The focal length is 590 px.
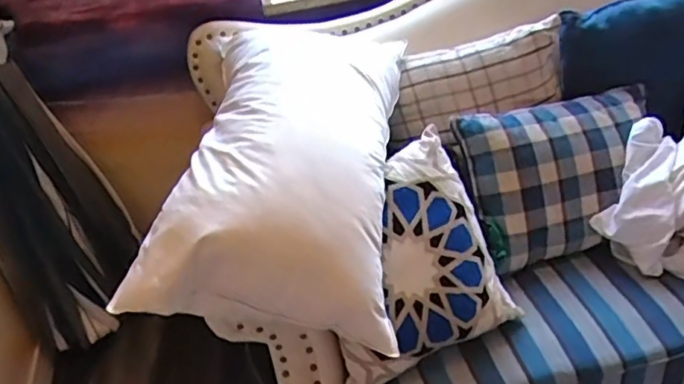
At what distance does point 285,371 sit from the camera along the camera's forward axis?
3.709 feet

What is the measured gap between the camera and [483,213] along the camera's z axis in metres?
1.250

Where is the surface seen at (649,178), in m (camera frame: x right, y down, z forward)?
(0.641, -0.029, 1.235)

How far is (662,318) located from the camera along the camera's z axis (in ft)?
3.849

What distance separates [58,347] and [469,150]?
121.9cm

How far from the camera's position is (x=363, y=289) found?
91.4 centimetres

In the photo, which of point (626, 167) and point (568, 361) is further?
point (626, 167)

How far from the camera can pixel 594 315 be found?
117.9 cm

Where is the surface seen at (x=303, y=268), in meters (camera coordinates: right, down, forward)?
(-0.057, 0.114, 0.886)

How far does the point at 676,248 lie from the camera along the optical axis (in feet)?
3.993

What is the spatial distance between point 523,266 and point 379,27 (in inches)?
27.44

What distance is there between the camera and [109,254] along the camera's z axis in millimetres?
1650

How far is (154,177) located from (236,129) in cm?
72.2

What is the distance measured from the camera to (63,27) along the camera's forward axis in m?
1.497

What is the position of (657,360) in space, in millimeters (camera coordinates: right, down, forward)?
(589, 315, 1104)

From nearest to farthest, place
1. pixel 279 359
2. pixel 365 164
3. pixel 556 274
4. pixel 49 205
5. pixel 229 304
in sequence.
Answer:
pixel 229 304 → pixel 365 164 → pixel 279 359 → pixel 556 274 → pixel 49 205

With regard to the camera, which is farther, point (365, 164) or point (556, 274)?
point (556, 274)

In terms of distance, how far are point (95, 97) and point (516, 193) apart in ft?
3.629

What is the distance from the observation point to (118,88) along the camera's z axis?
157.9 centimetres

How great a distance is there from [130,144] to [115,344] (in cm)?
55.5

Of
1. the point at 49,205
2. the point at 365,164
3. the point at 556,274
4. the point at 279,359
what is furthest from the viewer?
the point at 49,205

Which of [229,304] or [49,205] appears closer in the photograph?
[229,304]

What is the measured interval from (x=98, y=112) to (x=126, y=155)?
0.136 meters
